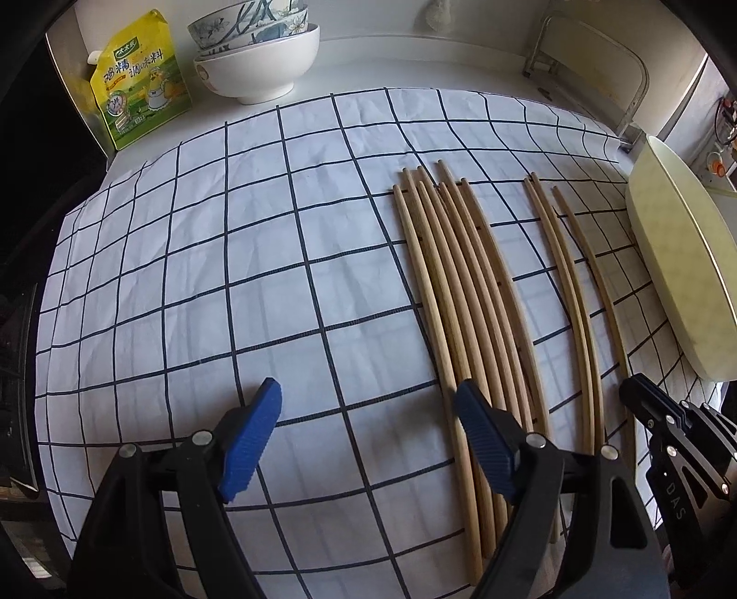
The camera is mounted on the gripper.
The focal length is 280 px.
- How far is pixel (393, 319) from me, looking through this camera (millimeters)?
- Estimated at 139 mm.
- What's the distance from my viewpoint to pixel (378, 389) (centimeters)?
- Its depth is about 12.6 cm.
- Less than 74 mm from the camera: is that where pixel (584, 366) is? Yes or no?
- no
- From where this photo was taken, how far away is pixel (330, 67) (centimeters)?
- Maybe 27.1 cm.
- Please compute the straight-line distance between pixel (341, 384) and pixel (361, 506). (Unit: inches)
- It's about 2.3 in.
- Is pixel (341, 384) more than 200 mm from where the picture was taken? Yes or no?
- no
